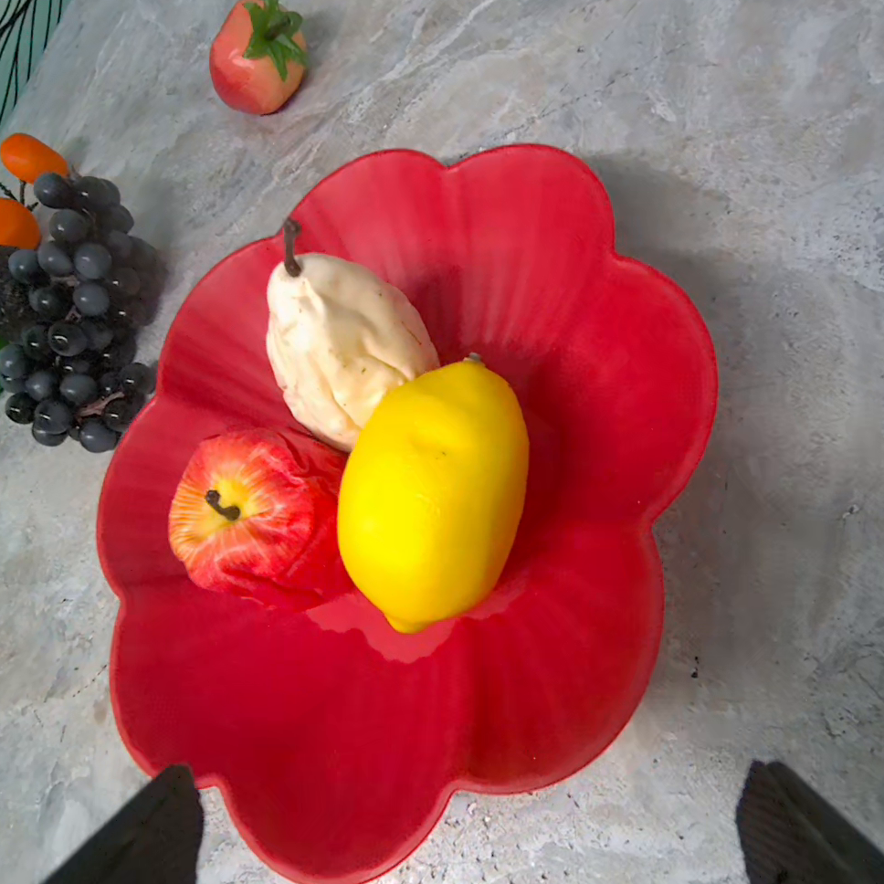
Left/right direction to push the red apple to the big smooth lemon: right.
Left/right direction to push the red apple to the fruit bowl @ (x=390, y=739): right.
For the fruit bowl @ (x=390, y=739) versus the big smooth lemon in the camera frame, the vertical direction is down.
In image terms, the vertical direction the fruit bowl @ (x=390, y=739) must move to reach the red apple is up.
